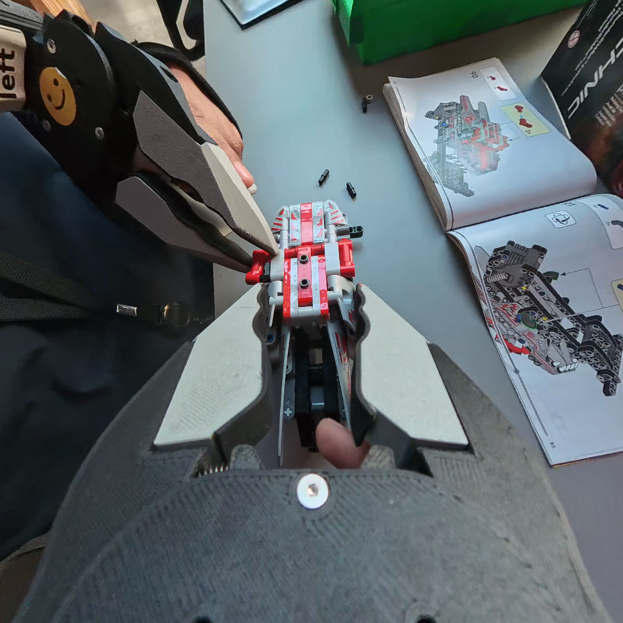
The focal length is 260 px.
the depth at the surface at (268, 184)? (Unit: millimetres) 285mm.
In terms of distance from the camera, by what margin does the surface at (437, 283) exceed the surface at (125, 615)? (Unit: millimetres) 189mm.
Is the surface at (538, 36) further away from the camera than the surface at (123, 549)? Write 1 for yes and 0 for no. 1
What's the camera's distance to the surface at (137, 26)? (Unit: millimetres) 1779mm.
